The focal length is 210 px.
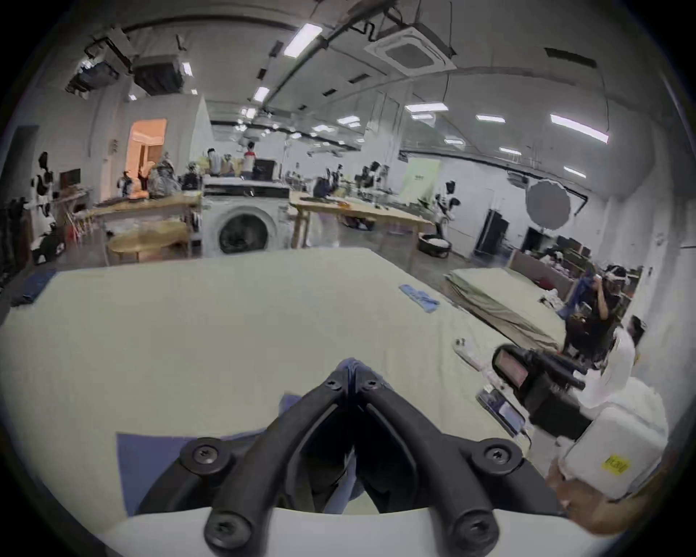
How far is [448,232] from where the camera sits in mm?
4507

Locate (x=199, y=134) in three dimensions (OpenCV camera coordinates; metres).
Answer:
(-4.493, -4.386, 4.148)

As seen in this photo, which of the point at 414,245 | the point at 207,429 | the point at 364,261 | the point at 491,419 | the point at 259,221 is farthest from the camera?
the point at 414,245

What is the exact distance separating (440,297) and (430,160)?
16.009 ft

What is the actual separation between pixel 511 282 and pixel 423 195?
3344mm

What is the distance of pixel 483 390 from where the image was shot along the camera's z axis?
1.344ft

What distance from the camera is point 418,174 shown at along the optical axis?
15.286 feet

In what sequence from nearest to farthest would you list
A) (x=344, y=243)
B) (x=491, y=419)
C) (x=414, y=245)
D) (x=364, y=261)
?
(x=491, y=419) < (x=364, y=261) < (x=414, y=245) < (x=344, y=243)

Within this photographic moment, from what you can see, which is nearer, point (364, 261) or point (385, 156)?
point (364, 261)

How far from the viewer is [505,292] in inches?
60.11

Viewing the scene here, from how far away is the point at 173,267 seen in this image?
605 mm

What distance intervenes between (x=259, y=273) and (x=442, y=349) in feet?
2.19

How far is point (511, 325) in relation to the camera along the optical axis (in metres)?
1.17

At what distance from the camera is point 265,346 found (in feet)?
1.41

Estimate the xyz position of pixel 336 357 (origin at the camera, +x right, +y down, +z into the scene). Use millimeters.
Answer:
(-28, 181, 453)

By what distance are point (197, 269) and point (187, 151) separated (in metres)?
5.73

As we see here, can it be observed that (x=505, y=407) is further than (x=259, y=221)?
No

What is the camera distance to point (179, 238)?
114.9 centimetres

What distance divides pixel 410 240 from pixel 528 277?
2864 millimetres

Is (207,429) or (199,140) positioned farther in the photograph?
(199,140)

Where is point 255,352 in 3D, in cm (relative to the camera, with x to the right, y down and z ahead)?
(-20.3, 16.1, 40.6)

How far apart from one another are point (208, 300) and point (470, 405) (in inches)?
29.33

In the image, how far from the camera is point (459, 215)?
4.27m
